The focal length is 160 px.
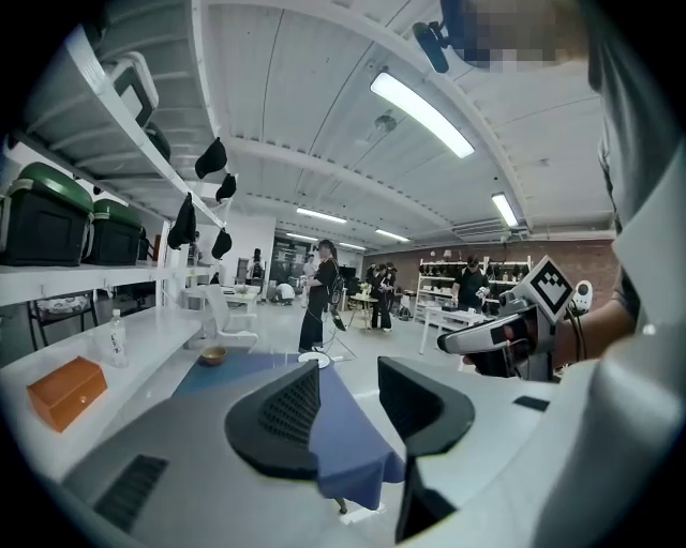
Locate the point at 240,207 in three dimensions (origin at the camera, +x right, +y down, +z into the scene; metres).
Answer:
(-3.138, -2.112, 4.093)

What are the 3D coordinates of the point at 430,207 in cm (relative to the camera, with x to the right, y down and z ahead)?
(189.1, -158.2, 319.9)

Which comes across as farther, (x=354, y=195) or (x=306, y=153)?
(x=354, y=195)

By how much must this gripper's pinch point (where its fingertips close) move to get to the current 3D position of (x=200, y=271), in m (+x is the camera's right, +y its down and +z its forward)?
(-1.060, -0.099, 0.830)

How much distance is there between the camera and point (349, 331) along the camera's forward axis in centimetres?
323.9

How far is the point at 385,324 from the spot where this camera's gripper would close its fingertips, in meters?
3.556

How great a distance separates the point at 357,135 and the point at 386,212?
7.787ft

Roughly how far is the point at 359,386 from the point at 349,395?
119.0 cm

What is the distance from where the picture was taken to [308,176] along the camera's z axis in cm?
270.2

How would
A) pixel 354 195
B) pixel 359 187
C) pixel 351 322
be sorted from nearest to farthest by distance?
1. pixel 359 187
2. pixel 354 195
3. pixel 351 322

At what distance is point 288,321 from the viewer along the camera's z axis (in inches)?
133.29

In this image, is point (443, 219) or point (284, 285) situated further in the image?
point (284, 285)

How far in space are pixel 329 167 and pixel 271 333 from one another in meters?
2.940

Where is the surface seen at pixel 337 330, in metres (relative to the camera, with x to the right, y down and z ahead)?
(-0.178, 1.089, 3.223)

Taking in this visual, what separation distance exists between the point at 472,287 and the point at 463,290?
0.497 feet

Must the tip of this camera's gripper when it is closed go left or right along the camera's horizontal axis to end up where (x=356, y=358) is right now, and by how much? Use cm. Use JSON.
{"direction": "right", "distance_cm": 14.2}

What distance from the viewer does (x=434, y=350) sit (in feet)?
8.265

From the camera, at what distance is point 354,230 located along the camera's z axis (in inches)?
206.51

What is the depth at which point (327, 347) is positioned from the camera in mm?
2369

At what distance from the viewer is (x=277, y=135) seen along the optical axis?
5.596 ft

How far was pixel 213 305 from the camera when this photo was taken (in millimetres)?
1004

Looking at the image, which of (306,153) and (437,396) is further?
(306,153)

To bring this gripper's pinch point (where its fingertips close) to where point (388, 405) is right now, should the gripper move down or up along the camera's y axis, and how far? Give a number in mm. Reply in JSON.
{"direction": "down", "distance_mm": 29}

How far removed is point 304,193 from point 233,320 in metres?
3.105

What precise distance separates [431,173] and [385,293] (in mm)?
2406

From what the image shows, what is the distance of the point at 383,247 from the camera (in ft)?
17.877

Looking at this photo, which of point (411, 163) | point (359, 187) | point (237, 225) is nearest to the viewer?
point (411, 163)
